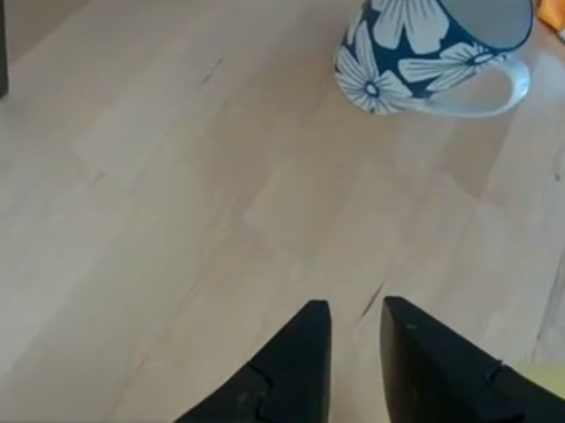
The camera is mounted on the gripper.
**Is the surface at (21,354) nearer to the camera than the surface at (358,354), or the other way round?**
surface at (21,354)

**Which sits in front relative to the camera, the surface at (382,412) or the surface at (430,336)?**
surface at (430,336)

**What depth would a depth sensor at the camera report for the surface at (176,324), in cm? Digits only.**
27.1

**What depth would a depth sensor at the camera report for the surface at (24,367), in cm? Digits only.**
23.6

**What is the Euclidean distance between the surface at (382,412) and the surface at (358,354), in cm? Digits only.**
3.8

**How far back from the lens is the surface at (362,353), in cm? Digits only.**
31.4

